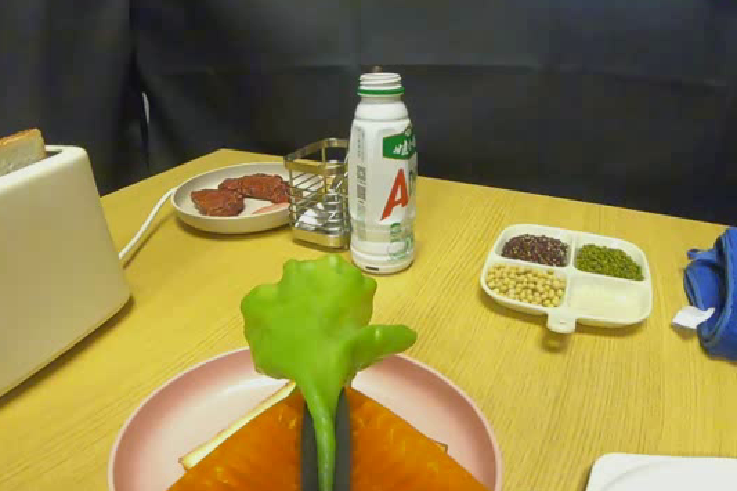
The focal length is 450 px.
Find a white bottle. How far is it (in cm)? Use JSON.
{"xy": [383, 176], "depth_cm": 37.8}
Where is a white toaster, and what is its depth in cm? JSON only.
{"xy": [0, 286], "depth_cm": 24.3}
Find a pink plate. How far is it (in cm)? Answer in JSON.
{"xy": [163, 432], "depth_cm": 22.3}
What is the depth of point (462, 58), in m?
0.609
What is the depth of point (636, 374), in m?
0.237
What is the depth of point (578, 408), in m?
0.224
